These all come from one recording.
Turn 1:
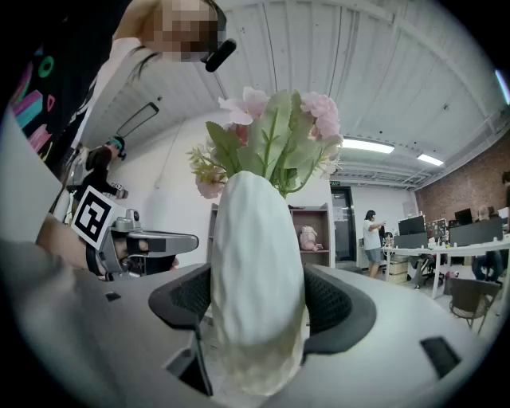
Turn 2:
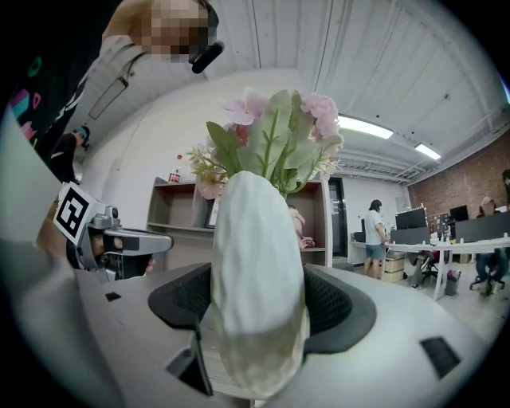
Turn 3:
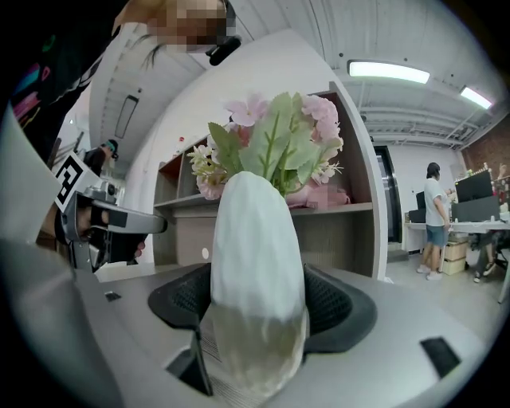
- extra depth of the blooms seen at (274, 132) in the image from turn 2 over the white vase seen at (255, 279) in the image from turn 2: 0.9 inches
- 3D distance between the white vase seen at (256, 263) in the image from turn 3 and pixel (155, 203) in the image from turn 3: 29.9 inches
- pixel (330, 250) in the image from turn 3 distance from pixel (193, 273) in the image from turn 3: 14.1 inches
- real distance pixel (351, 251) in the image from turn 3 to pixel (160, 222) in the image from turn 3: 17.2 inches
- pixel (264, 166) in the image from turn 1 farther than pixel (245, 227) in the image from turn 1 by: 0.8 inches
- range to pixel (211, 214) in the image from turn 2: 23.3 inches
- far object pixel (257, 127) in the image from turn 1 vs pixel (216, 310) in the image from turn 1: Pixel (257, 127) in the image from turn 1
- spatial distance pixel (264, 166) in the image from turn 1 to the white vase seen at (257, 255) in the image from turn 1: 2.9 inches
